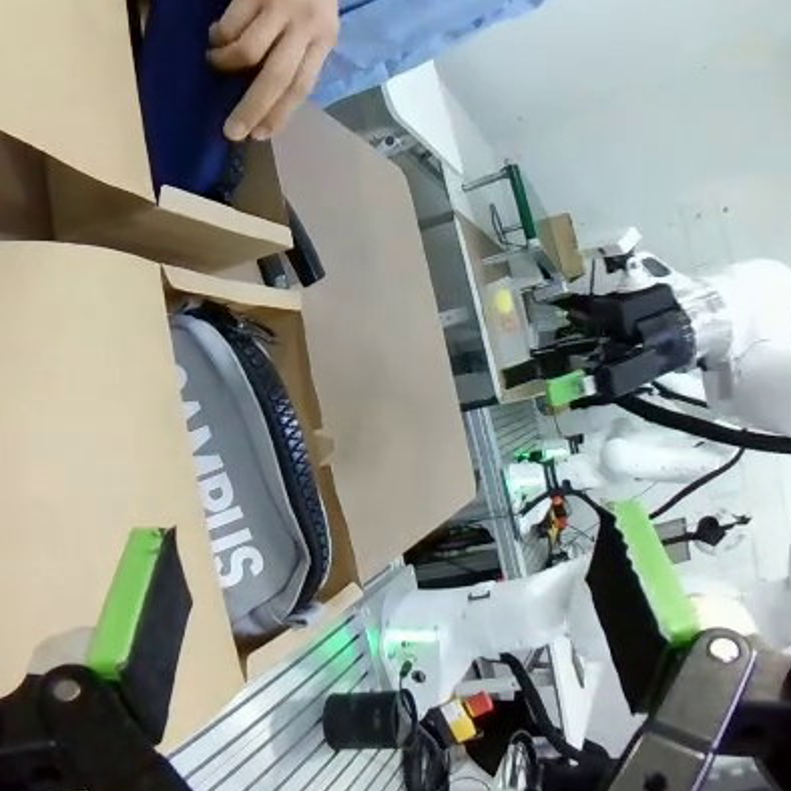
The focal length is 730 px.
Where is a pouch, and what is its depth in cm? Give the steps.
Pixel: (237, 498)
Opposite edges: (221, 308), (288, 624)
Apparent span = sqrt((288 - 221)^2 + (624 - 308)^2) = 323 px
Physical span: about 20.6 cm
Depth = focal length * physical span / apparent span = 730 * 20.6 / 323 = 46.6 cm
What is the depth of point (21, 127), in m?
0.274
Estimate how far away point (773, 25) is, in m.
2.627
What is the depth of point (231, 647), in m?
0.370
